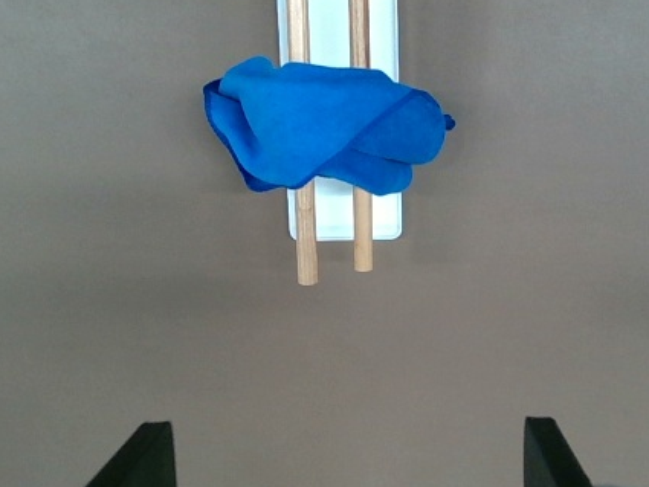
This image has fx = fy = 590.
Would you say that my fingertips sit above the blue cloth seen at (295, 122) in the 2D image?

no

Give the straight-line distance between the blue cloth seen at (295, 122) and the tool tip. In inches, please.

10.7

